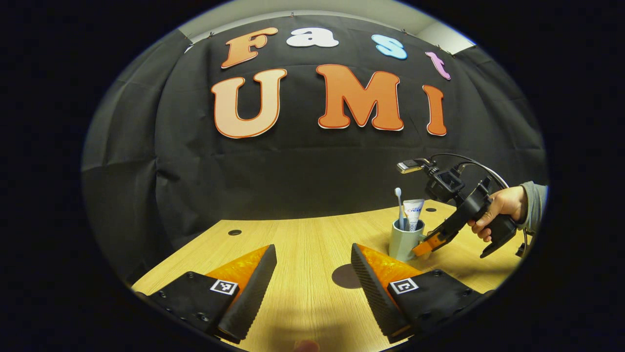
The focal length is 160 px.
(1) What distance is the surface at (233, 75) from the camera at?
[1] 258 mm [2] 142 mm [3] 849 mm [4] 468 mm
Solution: [4]
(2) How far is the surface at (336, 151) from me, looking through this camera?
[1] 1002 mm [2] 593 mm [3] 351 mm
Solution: [2]
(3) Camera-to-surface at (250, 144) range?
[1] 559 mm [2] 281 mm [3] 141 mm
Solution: [1]
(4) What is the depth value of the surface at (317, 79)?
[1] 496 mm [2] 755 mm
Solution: [1]
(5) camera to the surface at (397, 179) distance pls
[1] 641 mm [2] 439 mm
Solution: [1]
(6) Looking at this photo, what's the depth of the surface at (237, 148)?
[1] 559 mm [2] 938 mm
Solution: [1]
